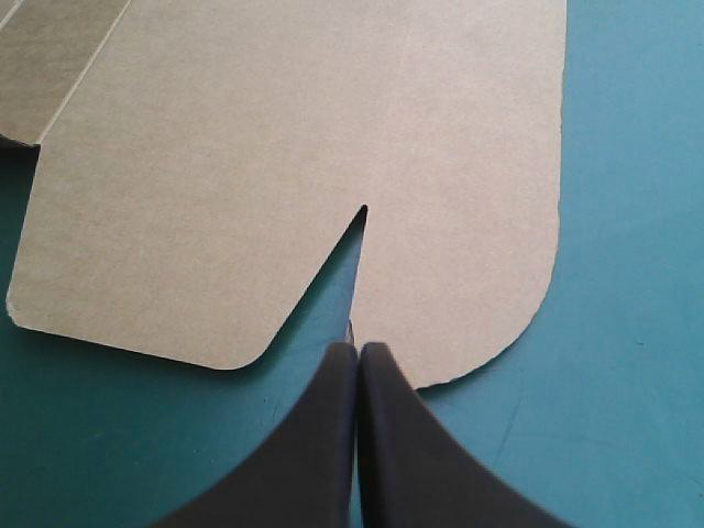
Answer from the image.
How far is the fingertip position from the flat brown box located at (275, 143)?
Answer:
21 cm
